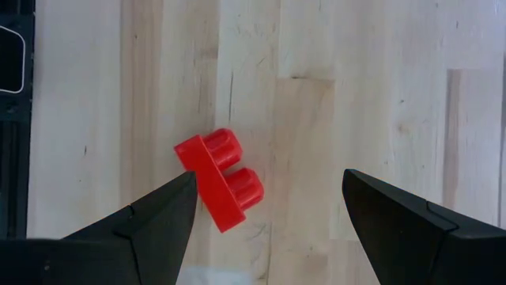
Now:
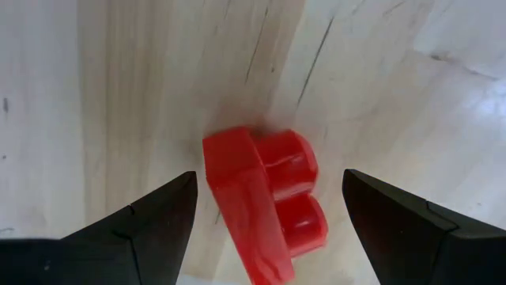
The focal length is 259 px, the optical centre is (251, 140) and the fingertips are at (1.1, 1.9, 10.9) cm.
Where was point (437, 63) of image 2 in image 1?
[297, 80]
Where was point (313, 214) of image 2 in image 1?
[250, 178]
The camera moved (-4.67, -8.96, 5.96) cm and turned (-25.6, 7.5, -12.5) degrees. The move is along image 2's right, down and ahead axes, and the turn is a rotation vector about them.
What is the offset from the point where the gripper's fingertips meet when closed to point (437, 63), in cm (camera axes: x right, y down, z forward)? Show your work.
In image 1: (297, 80)
Lens distortion: small
Without the rotation = (297, 80) rotated by (25.6, -7.5, 12.5) degrees = (298, -52)
Parallax in x = 298 - 437 = -139 px
Pixels from centre = 298 - 251 = 47 px
Depth = (focal length × move right - pixels from centre × move ahead) / parallax = (259 × (-4.67) - 47 × 5.96) / (-139) = (-1209.53 - 280.12) / (-139) = -1489.65 / (-139) = 10.7 cm
Right of the camera = (x - centre x) × depth / focal length = (437 - 251) × 10.7 / 259 = 7.7 cm
Down from the camera = (y - centre y) × depth / focal length = (63 - 140) × 10.7 / 259 = -3.2 cm
From the fingertips = (right, down, depth) - fingertips = (7.7, -3.2, 10.7) - (1.1, 1.9, 10.9) = (6.6, -5.1, -0.2) cm
Between the fingers? no
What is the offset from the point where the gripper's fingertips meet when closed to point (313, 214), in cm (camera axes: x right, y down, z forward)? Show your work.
In image 1: (250, 178)
Lens distortion: small
Without the rotation = (250, 178) rotated by (25.6, -7.5, 12.5) degrees = (219, 55)
Parallax in y = 55 - 214 = -159 px
Pixels from centre = 55 - 140 = -85 px
Depth = (focal length × move down - pixels from centre × move ahead) / parallax = (259 × (-8.96) - (-85) × 5.96) / (-159) = (-2320.64 - (-506.6)) / (-159) = -1814.04 / (-159) = 11.4 cm
Right of the camera = (x - centre x) × depth / focal length = (313 - 251) × 11.4 / 259 = 2.7 cm
Down from the camera = (y - centre y) × depth / focal length = (214 - 140) × 11.4 / 259 = 3.3 cm
From the fingertips = (right, down, depth) - fingertips = (2.7, 3.3, 11.4) - (1.1, 1.9, 10.9) = (1.6, 1.4, 0.5) cm
Between the fingers? maybe
